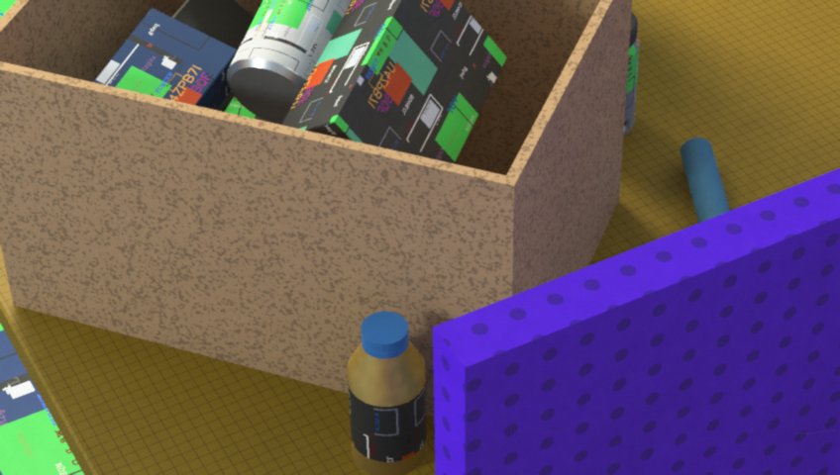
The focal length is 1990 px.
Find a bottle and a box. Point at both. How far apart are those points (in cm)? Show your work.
Bottle: at (387, 398), depth ~ 126.0 cm
Box: at (401, 77), depth ~ 128.9 cm
Gap in the image plane ~ 20.6 cm
Depth gap = 128.9 - 126.0 = 2.9 cm
Total distance = sqrt(gap in the image plane**2 + depth gap**2) = sqrt(20.6**2 + 2.9**2) = 20.8 cm
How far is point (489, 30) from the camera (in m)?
1.447
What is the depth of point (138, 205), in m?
1.323
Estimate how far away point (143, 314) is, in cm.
139.4
